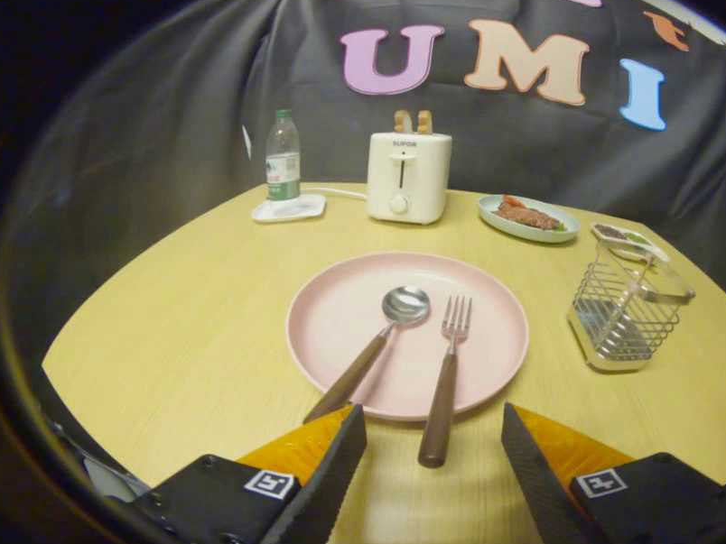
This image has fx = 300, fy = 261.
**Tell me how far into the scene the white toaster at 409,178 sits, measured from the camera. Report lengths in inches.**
About 16.7 inches.

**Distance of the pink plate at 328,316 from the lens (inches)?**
About 10.5 inches.

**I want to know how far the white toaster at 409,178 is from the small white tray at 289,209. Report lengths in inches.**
About 9.1 inches.

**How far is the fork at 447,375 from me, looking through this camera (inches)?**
About 6.6 inches.

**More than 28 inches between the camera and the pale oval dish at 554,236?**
No.

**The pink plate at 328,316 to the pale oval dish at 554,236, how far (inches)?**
About 15.1 inches.

